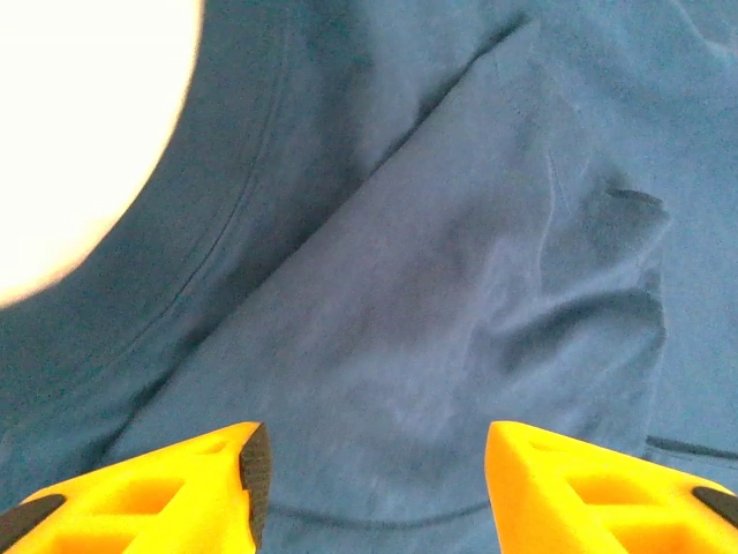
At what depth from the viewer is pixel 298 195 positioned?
140 mm

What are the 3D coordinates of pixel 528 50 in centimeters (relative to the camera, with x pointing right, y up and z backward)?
(6.6, 9.4, -18.7)

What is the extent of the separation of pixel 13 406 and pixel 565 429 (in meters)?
0.206

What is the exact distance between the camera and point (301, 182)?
0.460ft

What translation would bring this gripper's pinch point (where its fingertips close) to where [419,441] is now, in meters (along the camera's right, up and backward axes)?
(0.017, -0.026, -0.073)

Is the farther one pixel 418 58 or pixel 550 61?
pixel 550 61

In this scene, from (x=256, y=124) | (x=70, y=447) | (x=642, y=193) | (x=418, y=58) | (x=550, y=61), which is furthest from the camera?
(x=642, y=193)

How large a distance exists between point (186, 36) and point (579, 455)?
136 mm

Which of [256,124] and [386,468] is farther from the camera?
[386,468]

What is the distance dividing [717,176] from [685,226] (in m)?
0.048

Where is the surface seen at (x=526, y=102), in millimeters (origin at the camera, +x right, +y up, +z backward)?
(65, 72, -188)

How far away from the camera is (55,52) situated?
108 mm

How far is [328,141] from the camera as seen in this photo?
0.473 feet

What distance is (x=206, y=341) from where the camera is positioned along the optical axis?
12.8cm

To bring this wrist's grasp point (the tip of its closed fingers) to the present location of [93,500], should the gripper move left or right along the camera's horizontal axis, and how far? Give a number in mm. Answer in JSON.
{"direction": "left", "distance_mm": 40}

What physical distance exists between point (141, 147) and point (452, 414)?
0.455ft

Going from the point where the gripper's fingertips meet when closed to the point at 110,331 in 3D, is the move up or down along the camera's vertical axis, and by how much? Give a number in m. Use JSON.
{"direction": "up", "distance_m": 0.021}

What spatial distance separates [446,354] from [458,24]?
0.406 ft

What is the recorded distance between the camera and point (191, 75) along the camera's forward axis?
0.123m

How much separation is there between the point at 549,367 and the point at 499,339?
0.114 feet

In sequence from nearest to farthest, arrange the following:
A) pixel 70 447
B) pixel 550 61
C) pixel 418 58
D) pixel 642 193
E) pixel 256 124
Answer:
pixel 70 447 < pixel 256 124 < pixel 418 58 < pixel 550 61 < pixel 642 193

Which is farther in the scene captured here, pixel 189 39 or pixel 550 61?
pixel 550 61

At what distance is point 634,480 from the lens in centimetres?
6.7

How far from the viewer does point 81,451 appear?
0.371 feet

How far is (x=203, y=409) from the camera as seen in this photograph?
12.8 centimetres

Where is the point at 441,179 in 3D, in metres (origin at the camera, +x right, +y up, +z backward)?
(0.026, 0.036, -0.167)

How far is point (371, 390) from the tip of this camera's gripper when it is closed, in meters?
0.063
